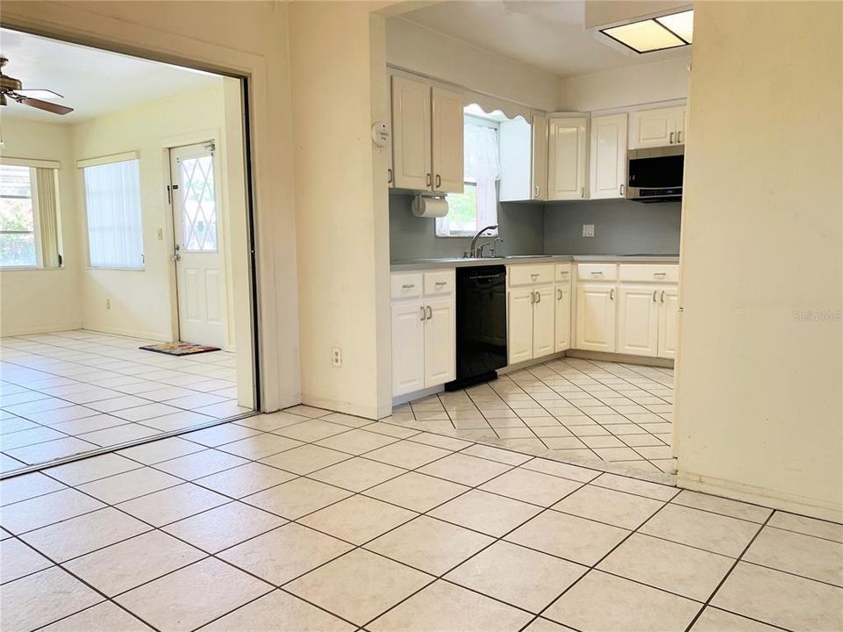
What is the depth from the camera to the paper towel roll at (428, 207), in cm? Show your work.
Edge pixels: (411, 205), (449, 207)
Physical size parallel to the image plane ~ 27.5 cm
Size in the image = sqrt((449 - 411)**2 + (207 - 205)**2) = 38 px
Focal length ~ 630 px
Depth = focal length * physical size / size in the image = 630 * 27.5 / 38 = 455.9 cm
